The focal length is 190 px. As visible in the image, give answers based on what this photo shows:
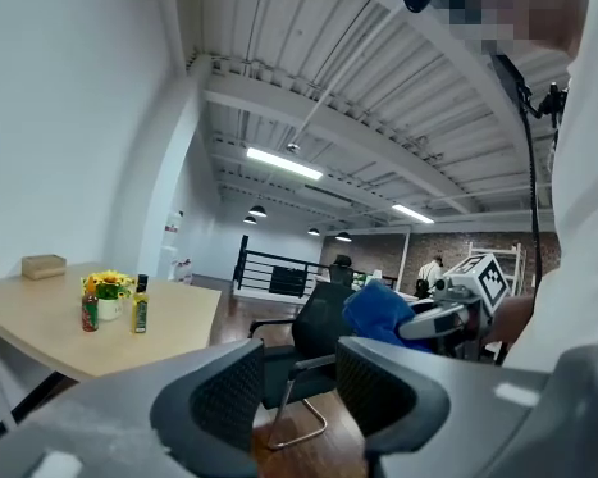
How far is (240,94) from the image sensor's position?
1804 mm

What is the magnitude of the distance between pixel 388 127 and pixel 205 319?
281.1cm

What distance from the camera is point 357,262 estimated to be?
5759mm

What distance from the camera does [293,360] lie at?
1.152 metres

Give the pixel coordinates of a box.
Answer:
(42, 268)

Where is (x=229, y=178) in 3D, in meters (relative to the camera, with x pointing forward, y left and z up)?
(4.658, 1.763, 1.549)

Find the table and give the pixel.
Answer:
(21, 324)

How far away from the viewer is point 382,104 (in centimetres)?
186.7

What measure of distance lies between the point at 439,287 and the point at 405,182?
12.949ft

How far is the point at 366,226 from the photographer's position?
541.6cm

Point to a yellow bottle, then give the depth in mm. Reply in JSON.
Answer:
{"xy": [141, 309], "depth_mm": 515}

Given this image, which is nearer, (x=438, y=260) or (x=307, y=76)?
(x=307, y=76)

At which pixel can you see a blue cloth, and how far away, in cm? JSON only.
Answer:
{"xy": [377, 309], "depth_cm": 22.2}

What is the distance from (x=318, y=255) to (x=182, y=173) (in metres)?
3.796

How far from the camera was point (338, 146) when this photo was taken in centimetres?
296.4

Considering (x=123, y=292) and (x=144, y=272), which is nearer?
(x=123, y=292)

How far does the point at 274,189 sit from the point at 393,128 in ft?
10.644

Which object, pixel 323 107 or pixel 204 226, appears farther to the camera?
pixel 204 226

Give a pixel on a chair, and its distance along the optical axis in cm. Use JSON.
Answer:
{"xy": [313, 317], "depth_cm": 130.0}

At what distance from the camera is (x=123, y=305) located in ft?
2.072

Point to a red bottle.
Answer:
[90,314]

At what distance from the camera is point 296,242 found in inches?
199.68

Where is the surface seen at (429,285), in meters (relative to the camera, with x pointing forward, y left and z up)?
(2.867, -2.193, -0.770)
